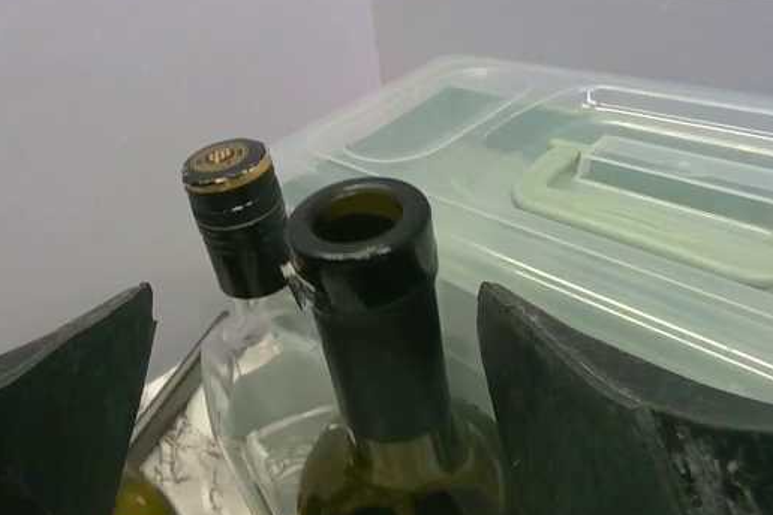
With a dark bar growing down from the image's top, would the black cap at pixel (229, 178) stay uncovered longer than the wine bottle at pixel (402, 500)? No.
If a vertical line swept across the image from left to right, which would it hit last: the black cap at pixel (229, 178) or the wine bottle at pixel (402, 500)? The wine bottle.
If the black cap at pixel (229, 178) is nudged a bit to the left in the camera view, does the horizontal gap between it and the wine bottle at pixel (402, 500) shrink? No.
